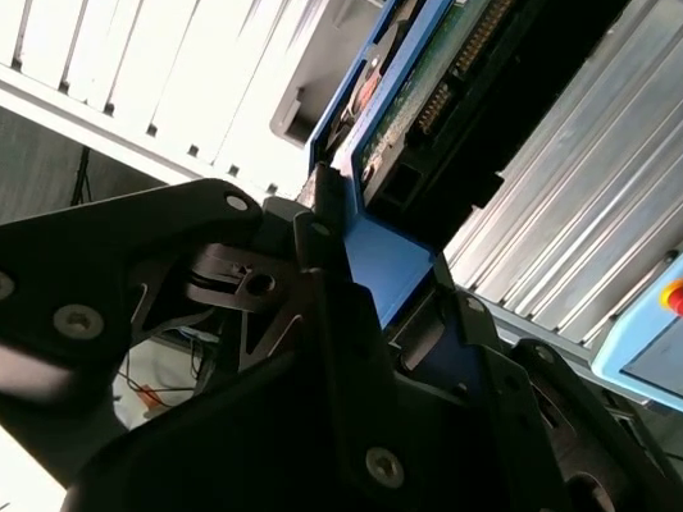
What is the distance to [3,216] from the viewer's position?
1359 mm

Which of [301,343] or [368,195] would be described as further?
[368,195]

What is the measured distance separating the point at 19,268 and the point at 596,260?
55.7 cm

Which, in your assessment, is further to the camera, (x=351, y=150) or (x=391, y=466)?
(x=351, y=150)

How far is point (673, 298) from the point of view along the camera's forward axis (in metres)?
0.494

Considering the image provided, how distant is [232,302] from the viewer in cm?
10.7

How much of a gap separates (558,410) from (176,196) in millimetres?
92

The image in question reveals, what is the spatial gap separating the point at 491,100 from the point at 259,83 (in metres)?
0.356

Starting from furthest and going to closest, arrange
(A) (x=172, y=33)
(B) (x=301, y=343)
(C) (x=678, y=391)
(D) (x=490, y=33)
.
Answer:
(C) (x=678, y=391) → (A) (x=172, y=33) → (D) (x=490, y=33) → (B) (x=301, y=343)

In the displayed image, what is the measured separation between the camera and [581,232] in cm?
51.5

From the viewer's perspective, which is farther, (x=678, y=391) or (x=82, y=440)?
(x=678, y=391)

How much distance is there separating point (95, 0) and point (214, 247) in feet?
1.302

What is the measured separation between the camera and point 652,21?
0.417 metres

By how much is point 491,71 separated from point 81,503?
108 mm

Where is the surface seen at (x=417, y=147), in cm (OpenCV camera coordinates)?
(1.8, -2.6, 12.3)

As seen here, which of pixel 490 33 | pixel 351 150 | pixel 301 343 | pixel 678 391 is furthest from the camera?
pixel 678 391

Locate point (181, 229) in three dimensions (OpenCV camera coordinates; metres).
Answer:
(-0.030, -0.005, 0.094)

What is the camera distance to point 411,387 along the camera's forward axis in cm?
9.0

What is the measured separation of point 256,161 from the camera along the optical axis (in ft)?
1.543

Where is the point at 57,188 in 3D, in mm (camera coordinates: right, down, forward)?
(-749, -177, 1317)

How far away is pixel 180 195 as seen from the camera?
102 millimetres

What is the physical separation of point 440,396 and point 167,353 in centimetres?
148.2

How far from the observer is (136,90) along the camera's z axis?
1.427 feet
